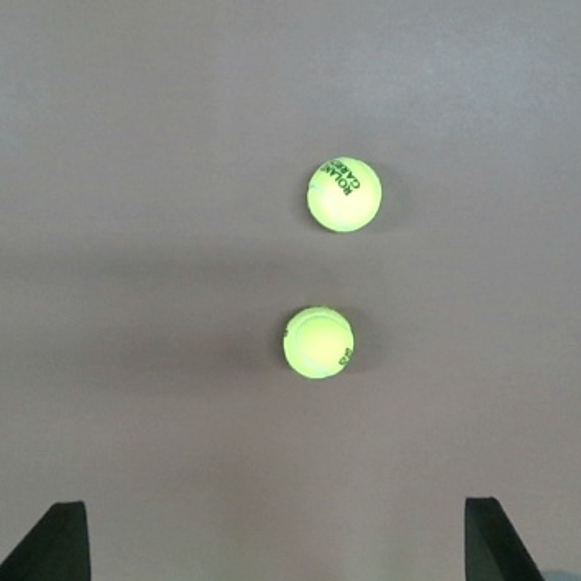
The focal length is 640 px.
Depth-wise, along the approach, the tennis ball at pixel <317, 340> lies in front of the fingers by 42.3 cm.
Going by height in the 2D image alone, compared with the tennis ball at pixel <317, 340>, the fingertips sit lower.
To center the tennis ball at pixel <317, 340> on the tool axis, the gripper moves 1.4 cm right and 4.7 cm down.
